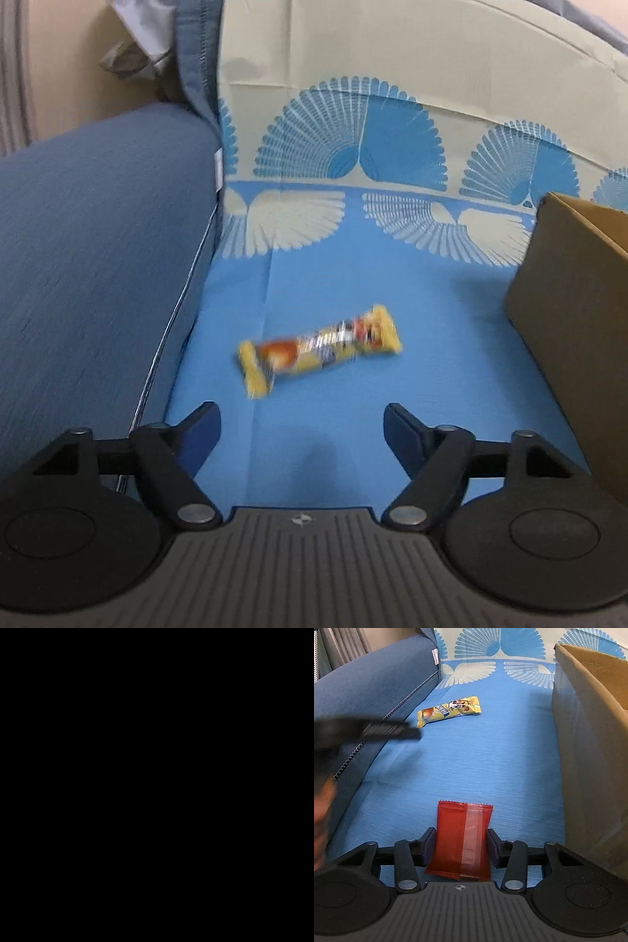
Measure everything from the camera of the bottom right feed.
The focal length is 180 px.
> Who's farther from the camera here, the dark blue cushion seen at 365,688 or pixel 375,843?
The dark blue cushion seen at 365,688 is further away.
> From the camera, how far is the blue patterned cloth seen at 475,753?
Close to 9.9 inches.
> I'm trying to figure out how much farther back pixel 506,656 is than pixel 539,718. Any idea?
Something like 5.9 inches.
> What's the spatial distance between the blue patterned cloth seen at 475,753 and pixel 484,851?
They're about 6.0 inches apart.
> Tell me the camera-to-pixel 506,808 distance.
It's 7.5 inches away.
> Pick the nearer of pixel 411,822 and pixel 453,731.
Should be pixel 411,822.
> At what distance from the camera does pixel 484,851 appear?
5.2 inches, roughly.
